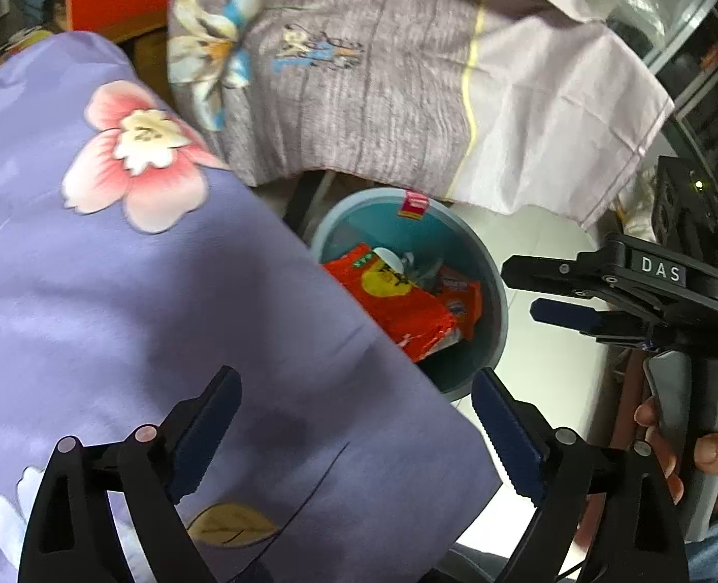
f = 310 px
**camera to the point at (347,215) distance pls
[A] 31.2 centimeters [B] 55.7 centimeters**
A

**Estimate, in the real 3D scene, the distance from the point at (467,97) to the point at (301,514).
[A] 11.2 centimeters [B] 31.7 centimeters [C] 53.3 centimeters [D] 18.9 centimeters**
C

**Please report the distance between the lens and the point at (301,514).
[A] 13.6 centimeters [B] 21.9 centimeters**
A

**How much more depth does the point at (613,376) have than the point at (411,443)?
[A] 89.9 centimeters [B] 9.7 centimeters [C] 42.8 centimeters [D] 20.4 centimeters**
A

